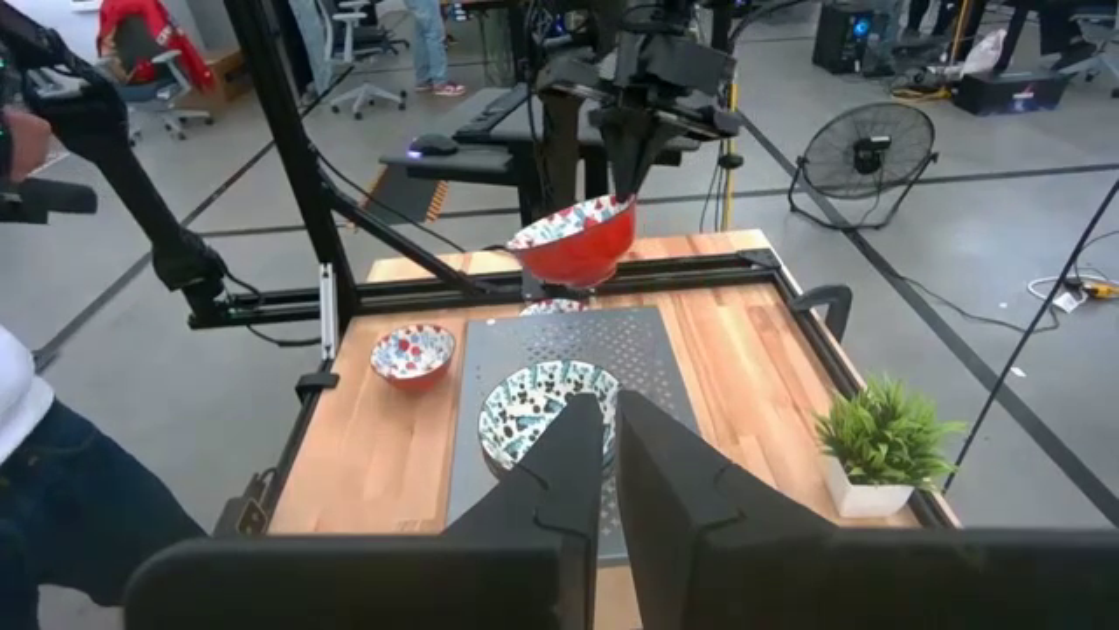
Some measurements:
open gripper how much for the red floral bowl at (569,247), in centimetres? About 10.7 cm, judging by the image.
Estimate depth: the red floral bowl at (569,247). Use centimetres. Somewhere near 51.1 cm.
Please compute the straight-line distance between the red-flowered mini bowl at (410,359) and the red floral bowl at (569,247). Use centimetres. Around 41.5 cm, point to point.
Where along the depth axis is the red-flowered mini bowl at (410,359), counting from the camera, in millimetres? Roughly 835 mm.
